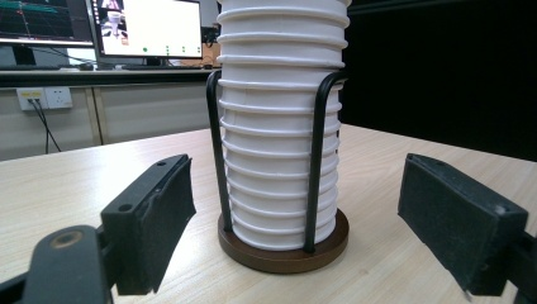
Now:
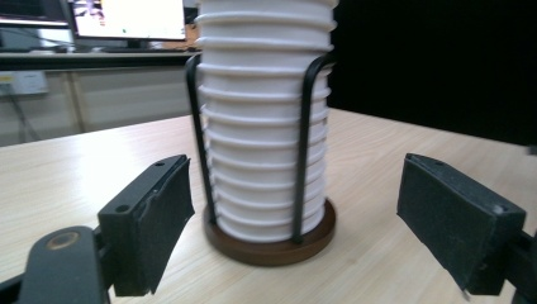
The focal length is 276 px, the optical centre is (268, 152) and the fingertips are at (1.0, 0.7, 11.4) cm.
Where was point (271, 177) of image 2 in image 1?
[285, 187]
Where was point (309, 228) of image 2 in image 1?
[321, 238]
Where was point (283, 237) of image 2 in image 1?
[295, 246]
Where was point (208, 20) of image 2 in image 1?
[228, 40]
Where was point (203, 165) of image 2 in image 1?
[220, 175]
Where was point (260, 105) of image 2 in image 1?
[275, 118]
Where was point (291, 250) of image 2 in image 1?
[304, 258]
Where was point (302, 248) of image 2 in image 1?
[314, 257]
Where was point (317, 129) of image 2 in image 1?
[330, 141]
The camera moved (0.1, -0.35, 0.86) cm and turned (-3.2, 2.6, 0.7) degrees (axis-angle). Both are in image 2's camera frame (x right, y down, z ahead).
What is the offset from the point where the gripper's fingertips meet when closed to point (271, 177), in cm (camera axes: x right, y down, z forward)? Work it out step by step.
Same point in image 1: (285, 187)
Lens distortion: small
Corrected for the turn = (285, 187) rotated by (3.2, -2.6, -0.7) degrees = (273, 171)
Parallax in y = 171 − 177 = -6 px, too small to triangulate
Estimated depth ≈ 16.9 cm
Right of the camera = (x − centre x) × depth ÷ focal length = (271 − 268) × 16.9 ÷ 276 = 0.2 cm
Down from the camera = (y − centre y) × depth ÷ focal length = (177 − 152) × 16.9 ÷ 276 = 1.5 cm
Offset = (right, down, depth) − fingertips = (0.2, 1.5, 16.9) − (1.0, 0.7, 11.4) = (-0.8, 0.8, 5.5) cm
Between the fingers? no
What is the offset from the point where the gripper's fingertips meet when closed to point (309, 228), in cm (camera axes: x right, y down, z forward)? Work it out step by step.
Same point in image 1: (321, 238)
Lens distortion: small
Corrected for the turn = (321, 238) rotated by (3.2, -2.6, -0.7) degrees = (308, 220)
Parallax in y = 220 − 228 = -8 px, too small to triangulate
Estimated depth ≈ 19.5 cm
Right of the camera = (x − centre x) × depth ÷ focal length = (309 − 268) × 19.5 ÷ 276 = 2.9 cm
Down from the camera = (y − centre y) × depth ÷ focal length = (228 − 152) × 19.5 ÷ 276 = 5.4 cm
Offset = (right, down, depth) − fingertips = (2.9, 5.4, 19.5) − (1.0, 0.7, 11.4) = (1.9, 4.7, 8.1) cm
Between the fingers? no
